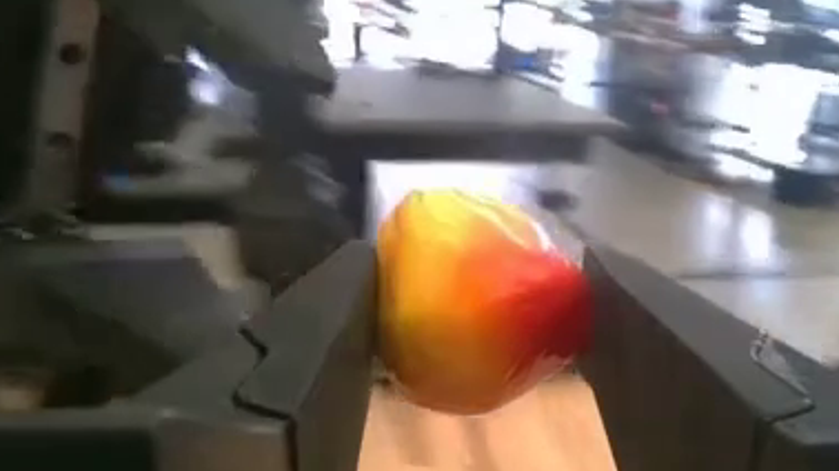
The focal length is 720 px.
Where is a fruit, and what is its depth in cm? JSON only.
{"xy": [482, 294], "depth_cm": 9.7}
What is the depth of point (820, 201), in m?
4.016
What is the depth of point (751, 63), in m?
4.650
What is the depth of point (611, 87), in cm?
488.6
